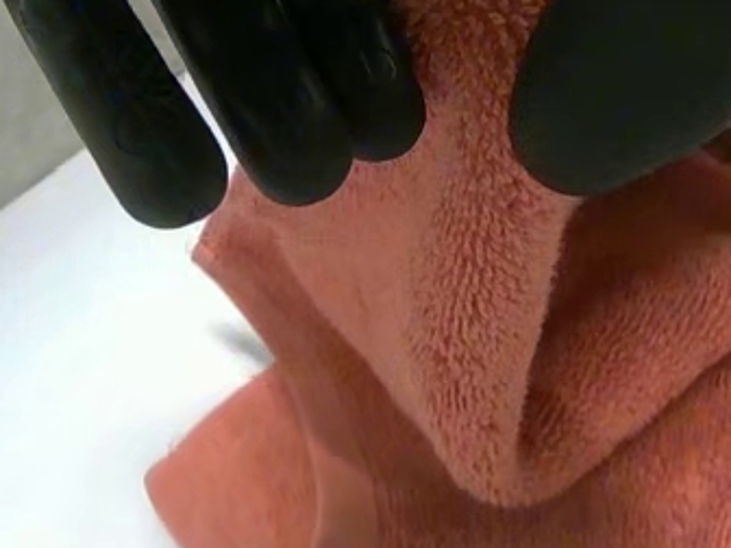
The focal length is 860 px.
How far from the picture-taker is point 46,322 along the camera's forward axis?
1.539 feet

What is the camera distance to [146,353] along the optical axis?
39.1 cm

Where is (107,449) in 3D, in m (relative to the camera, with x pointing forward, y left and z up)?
(0.350, 0.103, -0.069)

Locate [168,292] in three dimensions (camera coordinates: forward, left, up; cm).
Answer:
(42.5, 9.6, -0.8)

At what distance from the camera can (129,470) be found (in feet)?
1.086

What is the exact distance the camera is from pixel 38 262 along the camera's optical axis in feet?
1.790

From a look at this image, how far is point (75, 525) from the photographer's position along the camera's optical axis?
1.057ft

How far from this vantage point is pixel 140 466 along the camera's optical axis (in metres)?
0.330

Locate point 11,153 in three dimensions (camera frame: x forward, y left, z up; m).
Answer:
(0.681, 0.280, 0.097)

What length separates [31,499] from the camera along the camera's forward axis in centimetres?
34.8

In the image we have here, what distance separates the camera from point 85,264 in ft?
1.664

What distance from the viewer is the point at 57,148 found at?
69.7 centimetres
